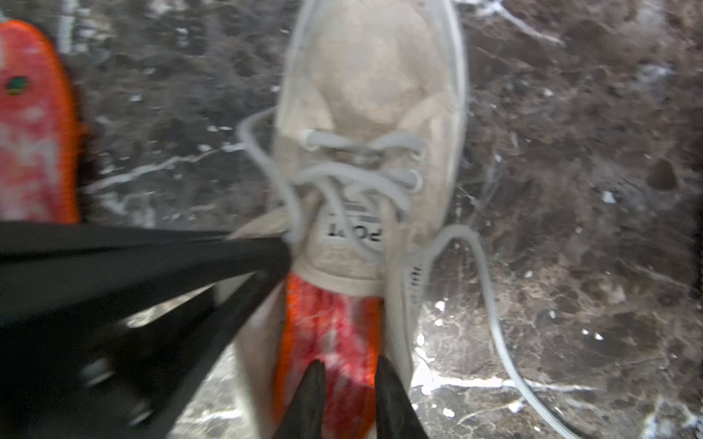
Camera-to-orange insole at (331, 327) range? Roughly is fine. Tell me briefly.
I'd say 12 cm.
